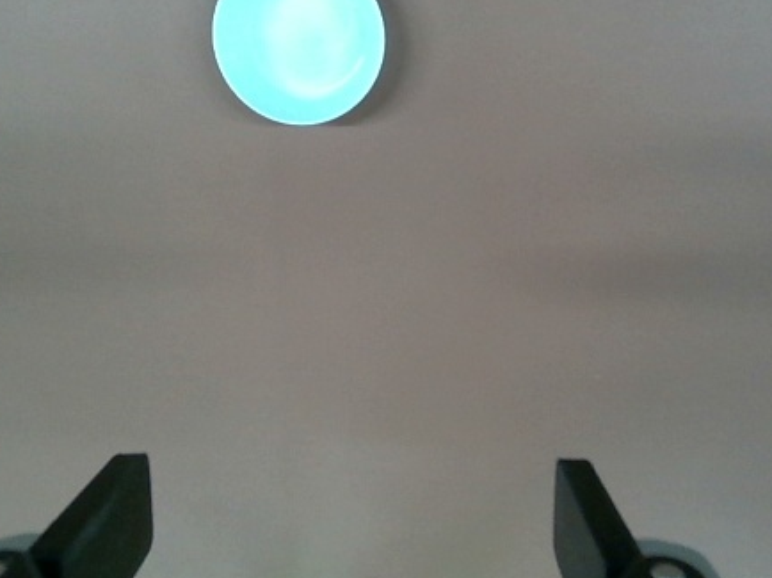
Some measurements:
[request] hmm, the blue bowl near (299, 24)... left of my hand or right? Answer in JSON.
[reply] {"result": "left"}
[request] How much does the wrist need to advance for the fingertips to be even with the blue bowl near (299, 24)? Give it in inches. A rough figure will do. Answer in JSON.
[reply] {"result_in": 15}
